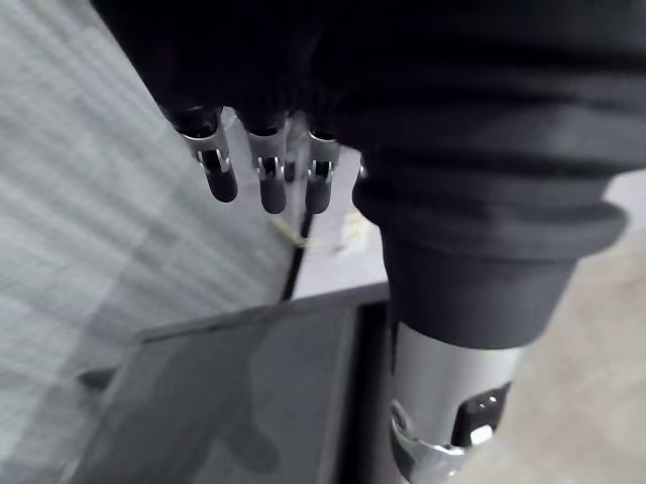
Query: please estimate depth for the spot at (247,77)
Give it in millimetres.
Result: It's about 66 millimetres away.
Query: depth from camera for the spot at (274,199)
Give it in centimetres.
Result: 19.5 centimetres.
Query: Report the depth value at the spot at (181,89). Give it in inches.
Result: Maybe 2.9 inches.
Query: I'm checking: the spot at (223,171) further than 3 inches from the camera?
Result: Yes.
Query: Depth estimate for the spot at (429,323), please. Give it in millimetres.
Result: 71 millimetres.
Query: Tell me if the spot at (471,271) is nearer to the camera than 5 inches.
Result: Yes.
